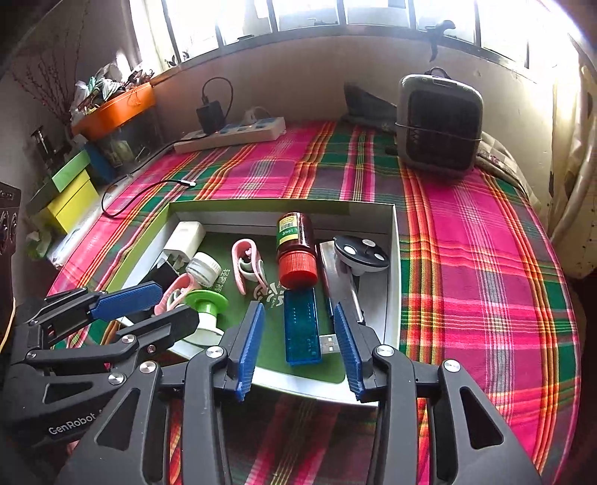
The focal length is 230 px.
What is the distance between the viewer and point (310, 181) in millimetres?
276

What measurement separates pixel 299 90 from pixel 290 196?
30.3 centimetres

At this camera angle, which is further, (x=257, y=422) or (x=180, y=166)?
(x=180, y=166)

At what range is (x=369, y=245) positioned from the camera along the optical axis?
6.30 inches

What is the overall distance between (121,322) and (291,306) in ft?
0.521

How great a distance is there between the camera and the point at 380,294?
162 millimetres

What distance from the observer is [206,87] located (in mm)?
426

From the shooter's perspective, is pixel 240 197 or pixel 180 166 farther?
pixel 180 166

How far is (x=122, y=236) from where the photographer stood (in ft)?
0.900

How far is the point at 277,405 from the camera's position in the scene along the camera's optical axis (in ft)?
0.404

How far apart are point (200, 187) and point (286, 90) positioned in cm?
28.9

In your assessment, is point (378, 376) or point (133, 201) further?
point (133, 201)

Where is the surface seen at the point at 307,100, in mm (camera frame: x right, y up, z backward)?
(22, 315, -411)

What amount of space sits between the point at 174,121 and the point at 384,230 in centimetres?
63.6

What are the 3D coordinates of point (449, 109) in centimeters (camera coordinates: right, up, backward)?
(18.0, 16.6, -18.8)

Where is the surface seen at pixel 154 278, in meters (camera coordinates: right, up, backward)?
(-0.126, -0.025, -0.174)

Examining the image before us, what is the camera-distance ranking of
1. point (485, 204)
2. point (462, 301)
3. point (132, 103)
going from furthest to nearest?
1. point (132, 103)
2. point (485, 204)
3. point (462, 301)

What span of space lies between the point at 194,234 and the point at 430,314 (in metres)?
0.221

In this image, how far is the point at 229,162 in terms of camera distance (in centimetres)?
35.1

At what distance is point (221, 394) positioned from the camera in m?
0.064

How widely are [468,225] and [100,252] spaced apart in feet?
1.630

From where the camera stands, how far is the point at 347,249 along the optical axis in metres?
0.160

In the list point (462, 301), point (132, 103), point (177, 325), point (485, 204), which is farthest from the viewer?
point (132, 103)
